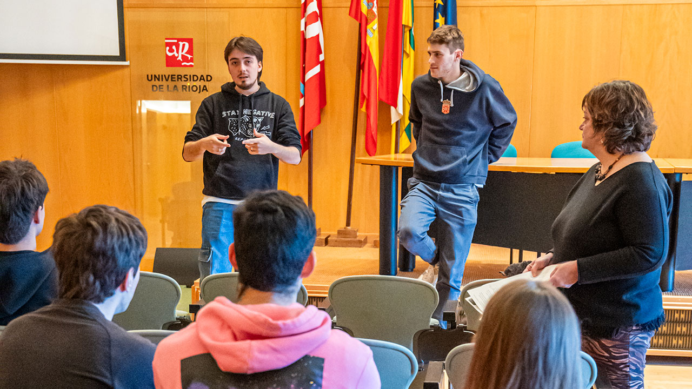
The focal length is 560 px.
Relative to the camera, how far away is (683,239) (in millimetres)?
3242

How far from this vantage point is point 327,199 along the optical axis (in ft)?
18.3

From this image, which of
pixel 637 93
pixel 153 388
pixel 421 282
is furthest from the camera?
pixel 421 282

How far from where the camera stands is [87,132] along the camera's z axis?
5.60 metres

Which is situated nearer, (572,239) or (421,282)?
(572,239)

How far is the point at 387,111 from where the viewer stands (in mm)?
5371

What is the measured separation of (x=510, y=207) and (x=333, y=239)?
210cm

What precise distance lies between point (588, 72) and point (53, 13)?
4.93m

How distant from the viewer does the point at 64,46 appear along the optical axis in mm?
5285

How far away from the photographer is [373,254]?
4891mm

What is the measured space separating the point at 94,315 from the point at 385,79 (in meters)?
4.26

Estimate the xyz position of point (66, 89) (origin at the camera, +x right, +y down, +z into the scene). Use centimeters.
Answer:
(-276, -103, 555)

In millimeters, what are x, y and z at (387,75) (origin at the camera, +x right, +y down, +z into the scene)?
(382, -1087, 5133)

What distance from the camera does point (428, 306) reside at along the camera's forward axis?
2.15 metres

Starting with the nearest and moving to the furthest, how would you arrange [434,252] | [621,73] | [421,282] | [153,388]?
[153,388], [421,282], [434,252], [621,73]

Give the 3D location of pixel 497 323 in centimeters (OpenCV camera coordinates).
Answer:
(26, 22, 95)

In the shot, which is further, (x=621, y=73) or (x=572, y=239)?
(x=621, y=73)

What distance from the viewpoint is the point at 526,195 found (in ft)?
11.7

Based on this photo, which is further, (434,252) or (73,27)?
(73,27)

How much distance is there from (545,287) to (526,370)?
15 cm

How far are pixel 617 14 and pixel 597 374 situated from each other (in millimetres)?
4239

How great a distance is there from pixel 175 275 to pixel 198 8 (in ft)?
8.59

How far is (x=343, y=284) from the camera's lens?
220 cm
